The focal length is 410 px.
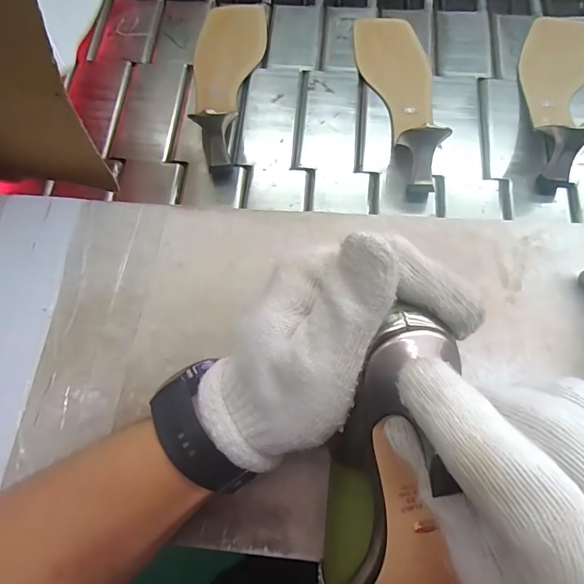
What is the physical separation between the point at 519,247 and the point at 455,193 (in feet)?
0.33

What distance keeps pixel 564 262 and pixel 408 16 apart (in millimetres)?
341

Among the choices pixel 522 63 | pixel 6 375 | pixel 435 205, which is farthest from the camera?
pixel 522 63

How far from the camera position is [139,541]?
21.5 cm

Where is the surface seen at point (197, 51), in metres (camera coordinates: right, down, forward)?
(-0.105, -0.267, 0.457)

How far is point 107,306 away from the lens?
31.5 centimetres

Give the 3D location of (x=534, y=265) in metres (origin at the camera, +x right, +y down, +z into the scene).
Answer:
(0.189, -0.021, 0.315)

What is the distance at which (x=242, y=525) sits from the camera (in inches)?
10.62

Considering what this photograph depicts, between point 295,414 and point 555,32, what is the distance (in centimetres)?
52.8

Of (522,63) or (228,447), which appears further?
(522,63)

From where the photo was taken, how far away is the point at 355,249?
6.06 inches

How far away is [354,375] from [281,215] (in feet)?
0.63

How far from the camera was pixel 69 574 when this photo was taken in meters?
0.21

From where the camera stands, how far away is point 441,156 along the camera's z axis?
412 millimetres

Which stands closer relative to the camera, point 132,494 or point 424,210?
point 132,494

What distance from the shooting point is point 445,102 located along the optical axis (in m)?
0.43

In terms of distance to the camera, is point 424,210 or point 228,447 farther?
point 424,210

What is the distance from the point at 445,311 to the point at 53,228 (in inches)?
12.29

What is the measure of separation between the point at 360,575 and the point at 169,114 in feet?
1.43

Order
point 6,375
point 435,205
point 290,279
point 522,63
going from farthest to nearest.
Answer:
point 522,63 → point 435,205 → point 6,375 → point 290,279

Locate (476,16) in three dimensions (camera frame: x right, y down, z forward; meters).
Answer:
(0.215, -0.321, 0.473)

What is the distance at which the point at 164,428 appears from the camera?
21.3 cm

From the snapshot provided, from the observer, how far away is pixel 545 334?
0.30 metres
